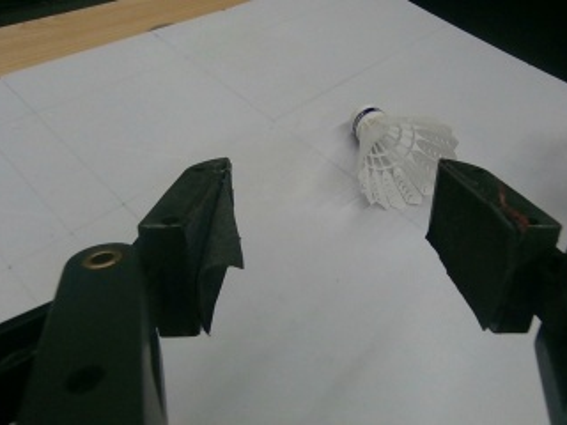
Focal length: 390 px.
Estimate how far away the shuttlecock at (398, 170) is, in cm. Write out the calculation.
Physical size ≈ 5.9 cm
Endpoints: (392, 208), (409, 116)
Size in the image = √((409 - 392)² + (208 - 116)²) = 94 px
Distance = focal length · physical size / size in the image = 390 · 5.9 / 94 = 24.5 cm
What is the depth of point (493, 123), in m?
0.326
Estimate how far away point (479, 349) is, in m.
0.197
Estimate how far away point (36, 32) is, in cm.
32.7
